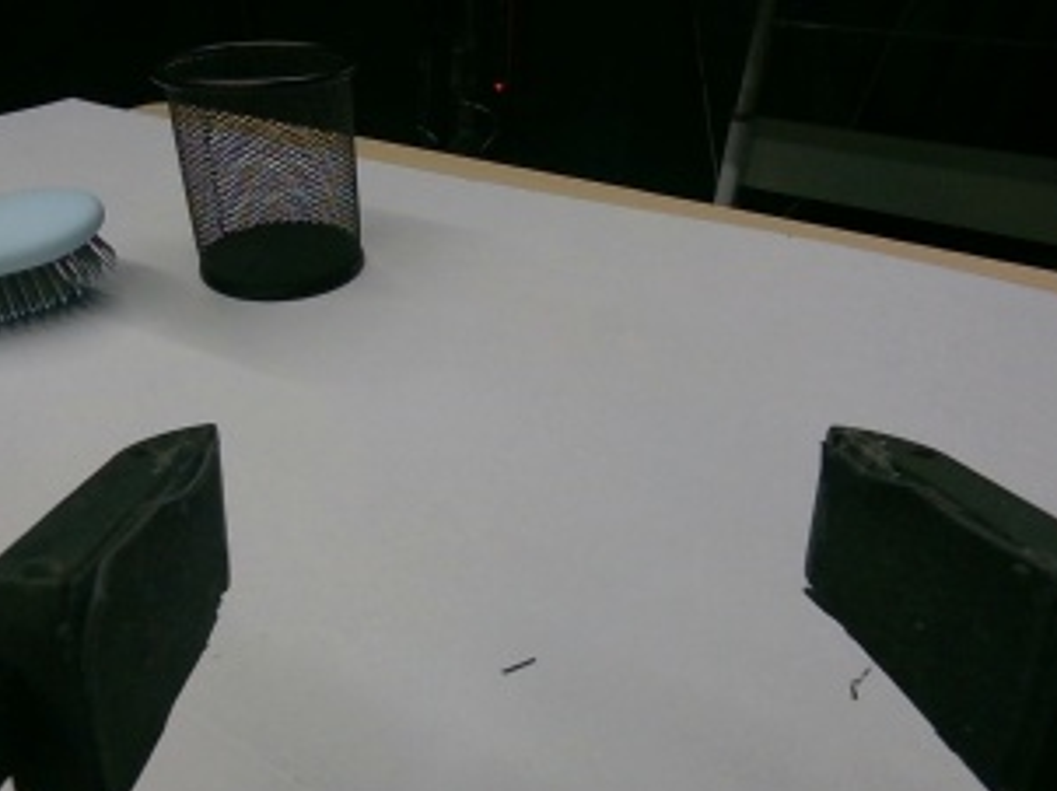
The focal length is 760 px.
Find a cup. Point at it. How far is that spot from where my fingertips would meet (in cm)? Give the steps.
Where the fingertips would meet: pixel (510, 463), depth ≈ 11.2 cm
Cup: pixel (257, 92), depth ≈ 30.4 cm
Forward = object depth − fingertip depth = 30.4 − 11.2 = 19.2 cm
Right of the fingertips ≈ -8.6 cm
Down from the fingertips ≈ -13.7 cm
Distance = √(forward² + right² + down²) = √(19.2² + (-8.6)² + (-13.7)²) = 25.1 cm
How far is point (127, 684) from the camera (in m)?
0.070
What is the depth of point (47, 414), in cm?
28.7
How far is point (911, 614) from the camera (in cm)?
8.0
